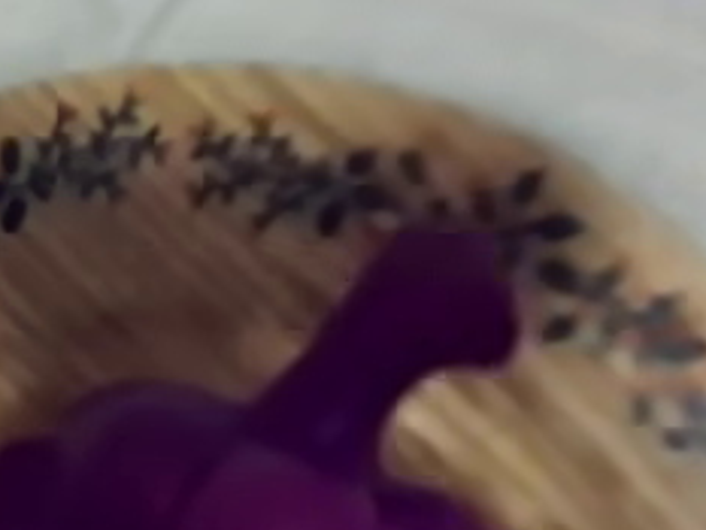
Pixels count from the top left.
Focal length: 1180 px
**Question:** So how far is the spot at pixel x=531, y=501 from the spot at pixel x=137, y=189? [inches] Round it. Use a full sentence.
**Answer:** The Euclidean distance from the spot at pixel x=531, y=501 to the spot at pixel x=137, y=189 measures 4 inches.

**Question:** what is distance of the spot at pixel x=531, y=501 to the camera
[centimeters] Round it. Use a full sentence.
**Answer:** From the viewpoint of this photo, the spot at pixel x=531, y=501 is 23 centimeters away.

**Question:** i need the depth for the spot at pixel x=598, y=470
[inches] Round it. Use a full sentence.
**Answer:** Seen from the camera, the spot at pixel x=598, y=470 lies at a depth of 9 inches.

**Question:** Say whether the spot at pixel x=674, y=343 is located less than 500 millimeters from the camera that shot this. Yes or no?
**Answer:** Yes

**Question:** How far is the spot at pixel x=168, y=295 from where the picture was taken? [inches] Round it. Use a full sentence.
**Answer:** The distance between the lens and the spot at pixel x=168, y=295 is 9 inches.

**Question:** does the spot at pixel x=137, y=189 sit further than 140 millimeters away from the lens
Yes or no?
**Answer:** Yes

